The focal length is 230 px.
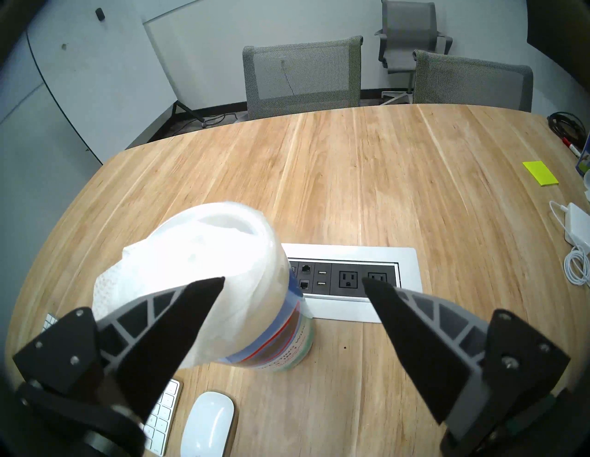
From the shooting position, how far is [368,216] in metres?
0.40

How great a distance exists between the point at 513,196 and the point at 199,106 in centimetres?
288.6

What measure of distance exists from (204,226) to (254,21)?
2409mm

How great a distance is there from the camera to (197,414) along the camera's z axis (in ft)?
0.78

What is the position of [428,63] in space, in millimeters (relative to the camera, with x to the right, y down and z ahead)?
(404, -472, 571)

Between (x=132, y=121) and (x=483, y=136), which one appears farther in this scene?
(x=132, y=121)

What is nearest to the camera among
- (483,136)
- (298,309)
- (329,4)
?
(298,309)

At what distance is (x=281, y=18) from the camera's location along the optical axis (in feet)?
5.57

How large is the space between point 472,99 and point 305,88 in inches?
22.09

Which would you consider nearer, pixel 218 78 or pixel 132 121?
pixel 132 121

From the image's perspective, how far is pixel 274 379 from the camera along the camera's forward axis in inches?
10.51

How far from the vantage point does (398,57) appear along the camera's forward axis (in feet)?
5.15

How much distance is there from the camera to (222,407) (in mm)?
243

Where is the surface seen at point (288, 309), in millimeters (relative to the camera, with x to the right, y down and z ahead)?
(-2, 61, 156)

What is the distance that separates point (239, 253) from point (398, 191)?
38.3 cm

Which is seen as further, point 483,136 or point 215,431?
point 483,136

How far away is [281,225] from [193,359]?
0.32 m

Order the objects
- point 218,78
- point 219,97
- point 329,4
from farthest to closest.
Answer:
point 219,97 → point 218,78 → point 329,4

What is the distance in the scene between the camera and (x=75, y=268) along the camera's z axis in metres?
0.45

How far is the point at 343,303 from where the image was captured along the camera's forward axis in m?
0.31

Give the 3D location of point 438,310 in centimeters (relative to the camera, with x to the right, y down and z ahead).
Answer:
(5.3, 3.2, 7.4)

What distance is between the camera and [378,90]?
2.06 m

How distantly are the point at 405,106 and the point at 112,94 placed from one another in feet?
7.27
